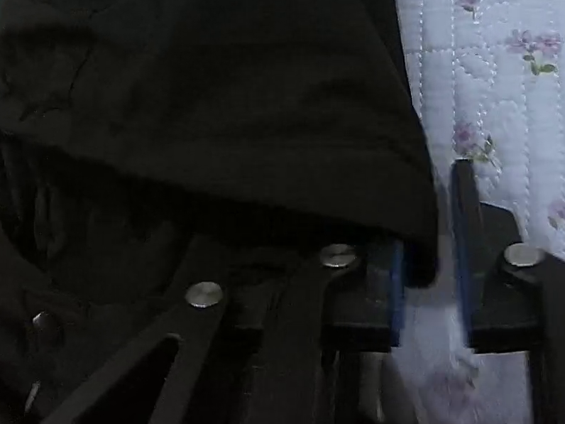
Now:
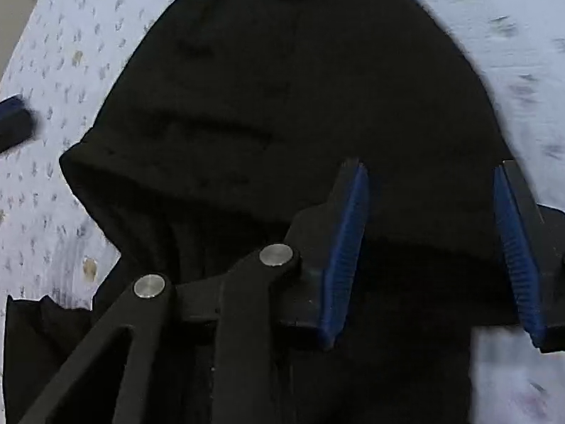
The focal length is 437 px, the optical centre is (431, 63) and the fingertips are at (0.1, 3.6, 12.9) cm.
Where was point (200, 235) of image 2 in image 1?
[41, 167]
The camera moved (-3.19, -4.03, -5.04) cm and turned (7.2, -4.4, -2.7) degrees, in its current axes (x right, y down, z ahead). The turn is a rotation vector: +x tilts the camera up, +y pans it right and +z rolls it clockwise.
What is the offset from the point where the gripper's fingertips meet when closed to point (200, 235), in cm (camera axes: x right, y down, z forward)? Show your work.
Match in image 1: (41, 167)
Lens distortion: too large to triangulate
Depth by eye ~ 18.1 cm
Right of the camera ~ -11.3 cm
Down from the camera ~ 8.5 cm
From the fingertips = (right, down, depth) - fingertips = (-11.3, 8.5, 18.1) - (0.1, 3.6, 12.9) = (-11.4, 4.9, 5.2) cm
Between the fingers? no
